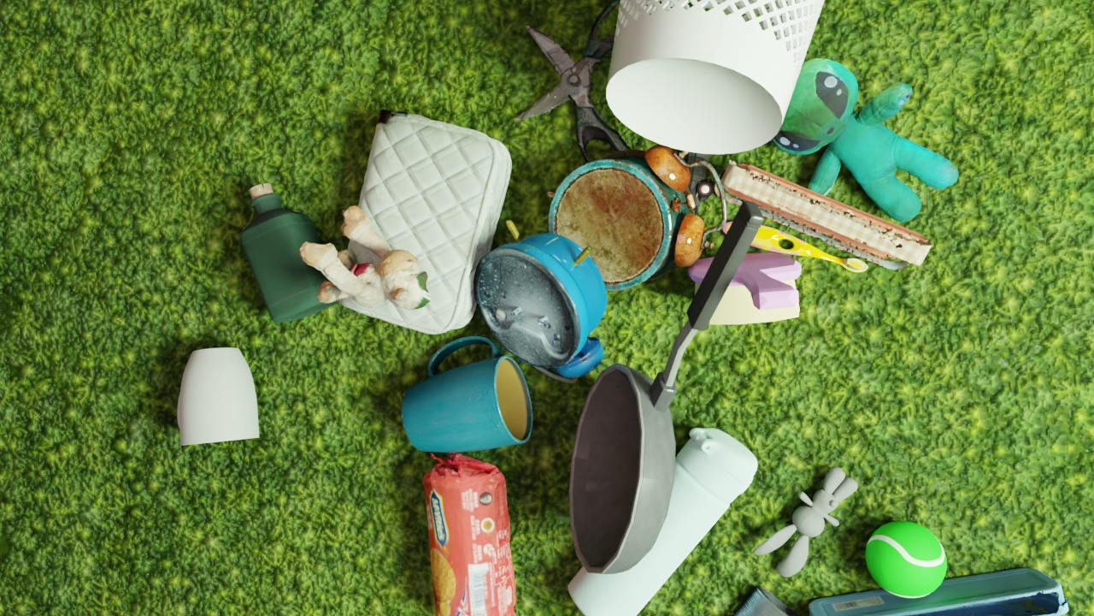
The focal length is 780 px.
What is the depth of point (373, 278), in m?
0.63
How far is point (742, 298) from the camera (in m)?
0.60
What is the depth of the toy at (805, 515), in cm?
72.1
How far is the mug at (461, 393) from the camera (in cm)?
74.0
